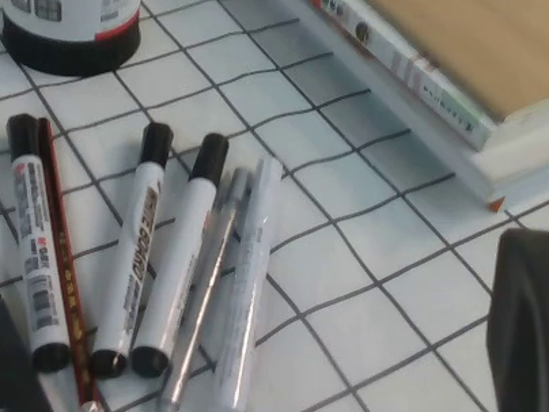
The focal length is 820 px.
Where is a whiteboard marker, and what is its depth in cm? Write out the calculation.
Position in the image: (45, 309)
Edge pixels: (19, 245), (53, 241)
Apparent span = sqrt((53 - 19)^2 + (245 - 241)^2) = 34 px
True span: about 1.5 cm
Distance = focal length * true span / apparent span = 820 * 1.5 / 34 = 36.2 cm
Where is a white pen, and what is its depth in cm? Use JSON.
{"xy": [114, 336], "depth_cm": 34.5}
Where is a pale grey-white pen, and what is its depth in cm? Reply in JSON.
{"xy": [169, 401], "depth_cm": 33.4}
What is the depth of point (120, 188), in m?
0.422
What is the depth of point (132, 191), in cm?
41.0
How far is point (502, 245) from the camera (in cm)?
11.5
